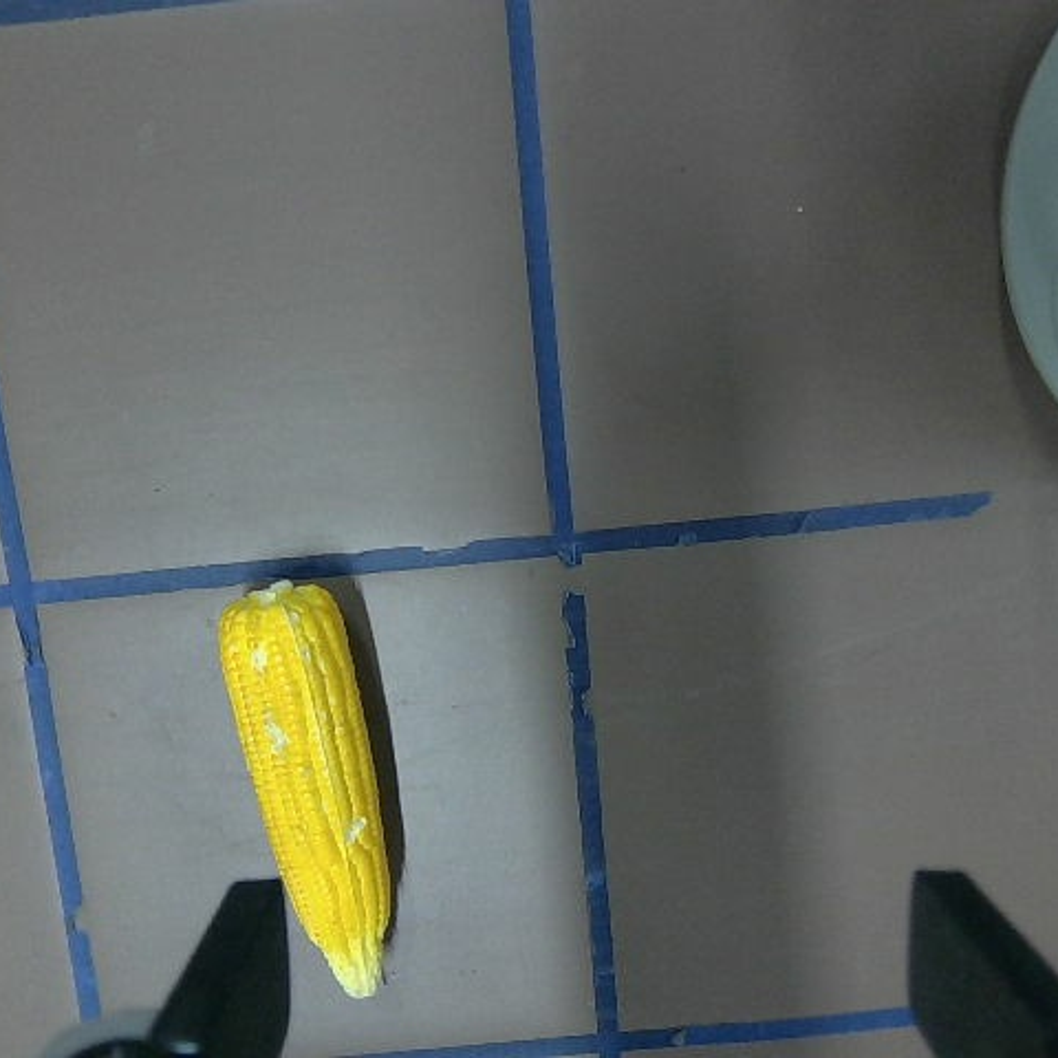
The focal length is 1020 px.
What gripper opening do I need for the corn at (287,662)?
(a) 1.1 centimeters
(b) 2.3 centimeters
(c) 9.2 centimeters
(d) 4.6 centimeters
(d) 4.6 centimeters

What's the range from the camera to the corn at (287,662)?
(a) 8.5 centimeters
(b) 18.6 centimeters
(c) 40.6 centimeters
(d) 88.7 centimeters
(c) 40.6 centimeters

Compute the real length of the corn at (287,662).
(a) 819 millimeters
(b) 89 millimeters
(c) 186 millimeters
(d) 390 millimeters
(c) 186 millimeters

